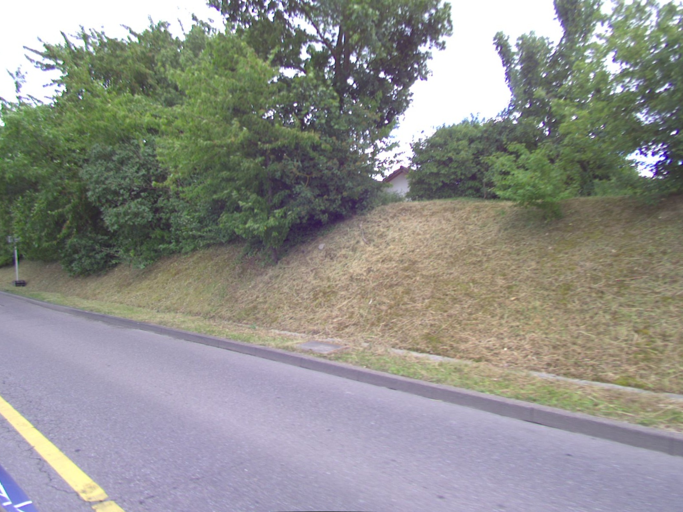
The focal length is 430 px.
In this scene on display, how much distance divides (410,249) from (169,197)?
1010cm

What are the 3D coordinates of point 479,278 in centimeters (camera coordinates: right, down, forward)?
(236, 38, 740)

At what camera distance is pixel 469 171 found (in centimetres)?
1033

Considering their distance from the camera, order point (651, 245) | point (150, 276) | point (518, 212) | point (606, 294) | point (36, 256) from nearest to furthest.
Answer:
point (606, 294)
point (651, 245)
point (518, 212)
point (150, 276)
point (36, 256)

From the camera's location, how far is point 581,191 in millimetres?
7271

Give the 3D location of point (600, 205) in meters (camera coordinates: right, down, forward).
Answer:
(4.78, -0.90, 8.04)

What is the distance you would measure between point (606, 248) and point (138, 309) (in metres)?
10.9

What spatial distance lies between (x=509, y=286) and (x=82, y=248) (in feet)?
52.1

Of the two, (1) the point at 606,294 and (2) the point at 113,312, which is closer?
(1) the point at 606,294

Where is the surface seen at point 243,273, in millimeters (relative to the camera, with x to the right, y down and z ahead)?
(-2547, 440, 11015)

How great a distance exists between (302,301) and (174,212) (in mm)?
7458

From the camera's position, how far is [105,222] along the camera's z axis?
1622cm

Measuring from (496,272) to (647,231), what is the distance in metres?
2.36

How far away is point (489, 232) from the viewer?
860 centimetres

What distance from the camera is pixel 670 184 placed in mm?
7146

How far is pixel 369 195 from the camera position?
36.5ft

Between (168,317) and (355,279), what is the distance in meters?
4.43

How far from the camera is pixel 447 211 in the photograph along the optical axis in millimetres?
9985

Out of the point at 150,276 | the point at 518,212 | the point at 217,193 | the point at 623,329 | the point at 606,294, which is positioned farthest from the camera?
the point at 150,276

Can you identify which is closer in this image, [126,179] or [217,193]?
[217,193]

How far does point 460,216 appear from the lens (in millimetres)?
9488

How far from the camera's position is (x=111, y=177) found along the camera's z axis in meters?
14.0

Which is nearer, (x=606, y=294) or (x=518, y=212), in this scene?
(x=606, y=294)
